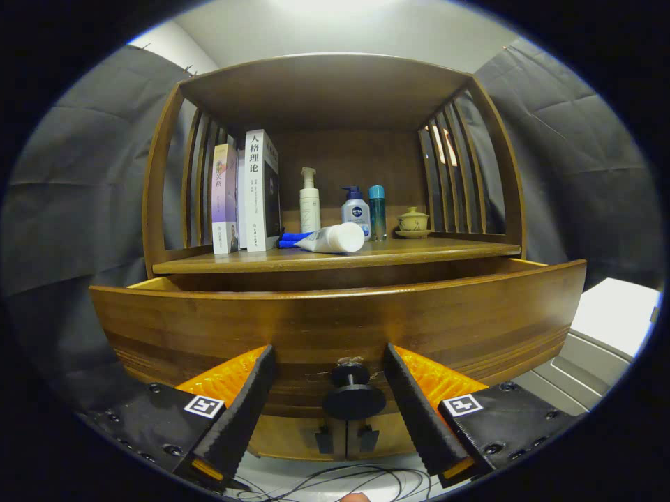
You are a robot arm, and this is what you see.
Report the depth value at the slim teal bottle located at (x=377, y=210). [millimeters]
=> 489
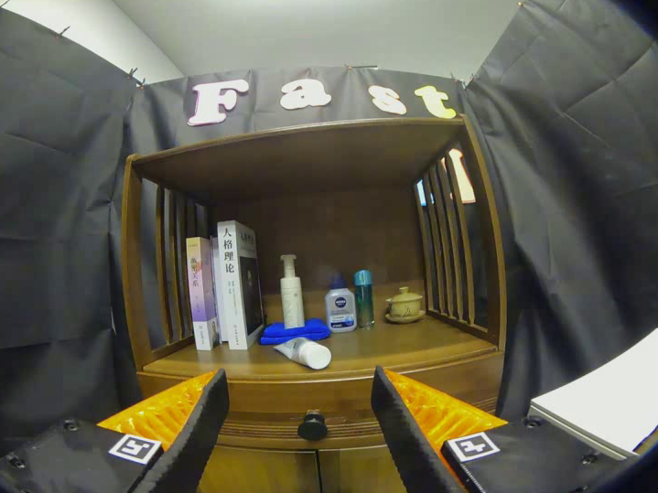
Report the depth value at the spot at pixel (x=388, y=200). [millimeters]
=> 725
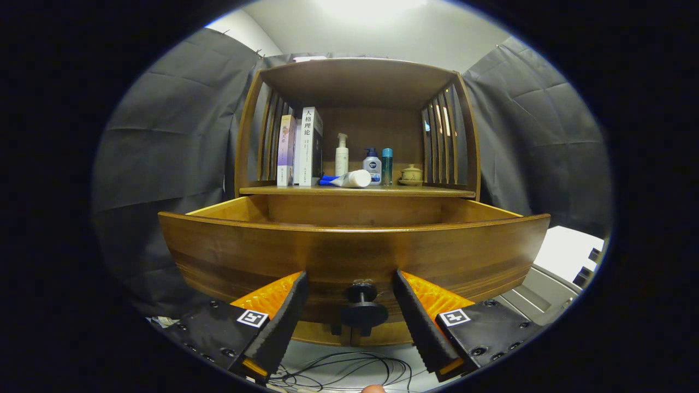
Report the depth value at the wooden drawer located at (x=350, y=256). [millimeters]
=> 138
